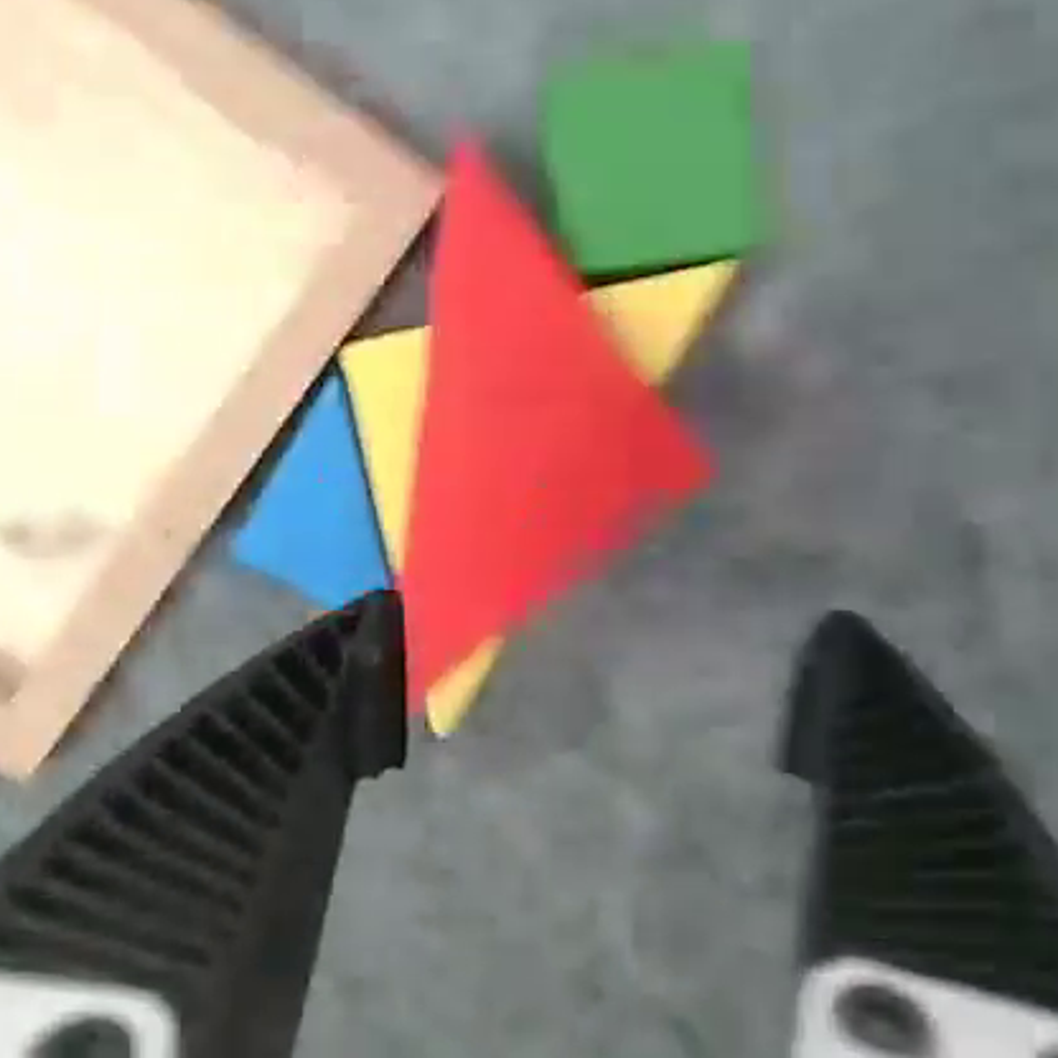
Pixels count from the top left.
Q: Please tell me the depth of the green square seen at (649, 153) as seen from the camera.
A: Around 0.211 m
Q: What would you say the width of the green square seen at (649, 153) is?
A: Around 0.041 m
Q: What's the camera depth reading for the red triangle seen at (530, 410)?
A: Around 0.203 m
